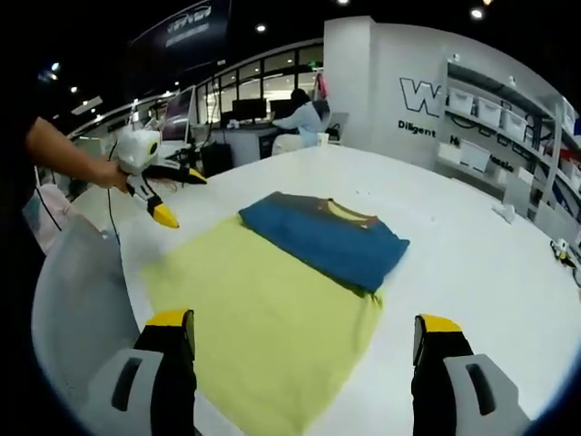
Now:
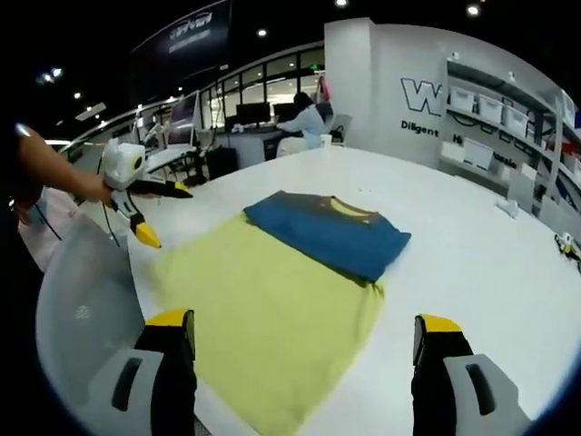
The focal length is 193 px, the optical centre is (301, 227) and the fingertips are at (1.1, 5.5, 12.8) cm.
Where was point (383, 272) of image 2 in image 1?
[382, 283]
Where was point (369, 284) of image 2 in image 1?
[367, 295]
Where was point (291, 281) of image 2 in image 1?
[288, 288]
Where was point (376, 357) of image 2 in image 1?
[374, 366]
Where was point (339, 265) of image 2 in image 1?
[336, 273]
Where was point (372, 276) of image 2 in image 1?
[371, 286]
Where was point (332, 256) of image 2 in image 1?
[330, 263]
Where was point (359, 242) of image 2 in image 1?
[356, 247]
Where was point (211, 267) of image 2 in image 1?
[207, 270]
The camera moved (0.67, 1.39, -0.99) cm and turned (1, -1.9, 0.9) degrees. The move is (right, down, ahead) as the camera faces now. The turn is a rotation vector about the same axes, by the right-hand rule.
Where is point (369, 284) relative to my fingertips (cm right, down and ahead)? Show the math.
Match in image 1: (367, 295)
Lens distortion: too large to triangulate
Depth ≈ 25.5 cm
Right of the camera ≈ 9.7 cm
Down from the camera ≈ 8.2 cm
Offset = (right, down, depth) - fingertips = (9.7, 8.2, 25.5) - (1.1, 5.5, 12.8) = (8.6, 2.7, 12.7) cm
Would the fingertips close on that exact spot? no
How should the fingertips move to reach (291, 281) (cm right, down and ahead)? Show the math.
Match in image 1: (288, 288)
Lens distortion: too large to triangulate
Depth ≈ 27.3 cm
Right of the camera ≈ -1.4 cm
Down from the camera ≈ 7.8 cm
Offset = (right, down, depth) - fingertips = (-1.4, 7.8, 27.3) - (1.1, 5.5, 12.8) = (-2.5, 2.3, 14.5) cm
Would the fingertips close on that exact spot? no
